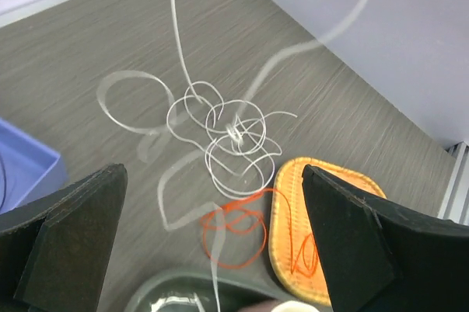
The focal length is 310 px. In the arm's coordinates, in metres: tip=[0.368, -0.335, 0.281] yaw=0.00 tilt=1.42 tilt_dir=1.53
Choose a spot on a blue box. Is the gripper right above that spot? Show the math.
Blue box: pixel (34, 167)
Going straight down, the gripper lands at: (155, 255)
Gap right in the image ~ -0.155 m
Gap up in the image ~ 0.091 m
Image right, in the arm's axes = (cos(yaw), sin(yaw)) = (cos(0.00), sin(0.00)) = (1.000, 0.000)
Image up, in the arm's axes = (-sin(yaw), cos(yaw)) = (0.000, 1.000)
Move = gap right * image right + gap up * image up = -0.155 * (1.000, 0.000) + 0.091 * (0.000, 1.000) = (-0.155, 0.091) m
New position = tip + move = (0.368, -0.335) + (-0.155, 0.091) = (0.213, -0.244) m
Length of the move = sqrt((-0.155)**2 + 0.091**2) = 0.180 m
Lined up (within 0.02 m)? 0.180 >= 0.02, so no
